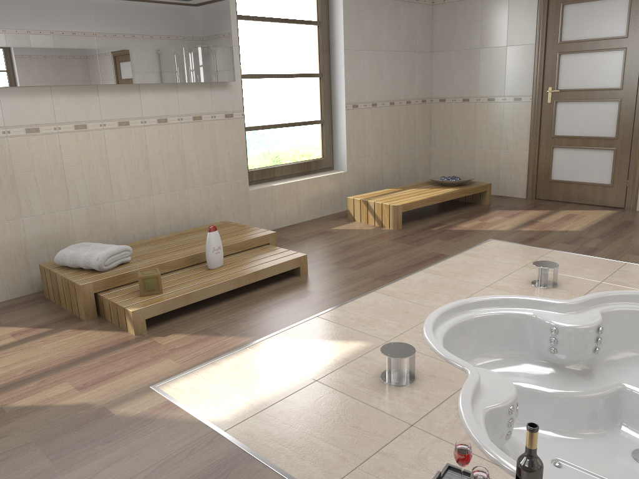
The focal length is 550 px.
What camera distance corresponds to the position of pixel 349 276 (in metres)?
3.70

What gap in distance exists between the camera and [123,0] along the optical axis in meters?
3.65

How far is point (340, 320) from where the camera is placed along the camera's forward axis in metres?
3.00

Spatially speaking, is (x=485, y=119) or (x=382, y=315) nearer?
(x=382, y=315)

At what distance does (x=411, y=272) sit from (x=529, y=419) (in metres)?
1.15

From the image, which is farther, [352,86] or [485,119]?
[485,119]

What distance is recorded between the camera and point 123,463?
191cm

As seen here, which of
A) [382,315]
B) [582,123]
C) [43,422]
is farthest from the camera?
[582,123]

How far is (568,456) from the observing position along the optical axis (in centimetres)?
282

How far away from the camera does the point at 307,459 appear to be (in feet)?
6.18

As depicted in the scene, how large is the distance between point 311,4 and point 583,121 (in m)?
2.86

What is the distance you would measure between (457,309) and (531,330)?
1.44 ft

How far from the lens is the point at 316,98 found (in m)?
5.42

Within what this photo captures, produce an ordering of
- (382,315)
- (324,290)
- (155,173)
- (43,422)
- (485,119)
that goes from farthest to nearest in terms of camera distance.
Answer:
1. (485,119)
2. (155,173)
3. (324,290)
4. (382,315)
5. (43,422)

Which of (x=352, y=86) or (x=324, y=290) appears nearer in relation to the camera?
(x=324, y=290)

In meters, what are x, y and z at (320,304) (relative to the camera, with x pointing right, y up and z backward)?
(0.01, -0.38, -3.25)

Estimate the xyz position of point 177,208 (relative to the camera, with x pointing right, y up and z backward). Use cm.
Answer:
(-110, 24, -428)

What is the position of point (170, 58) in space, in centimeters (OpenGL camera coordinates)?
(-107, 129, -395)

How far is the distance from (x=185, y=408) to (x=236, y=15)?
3.28m

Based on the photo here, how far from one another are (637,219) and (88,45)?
4605 mm

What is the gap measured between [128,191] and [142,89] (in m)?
0.73

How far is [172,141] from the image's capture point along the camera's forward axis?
416 cm

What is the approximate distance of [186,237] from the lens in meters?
3.99
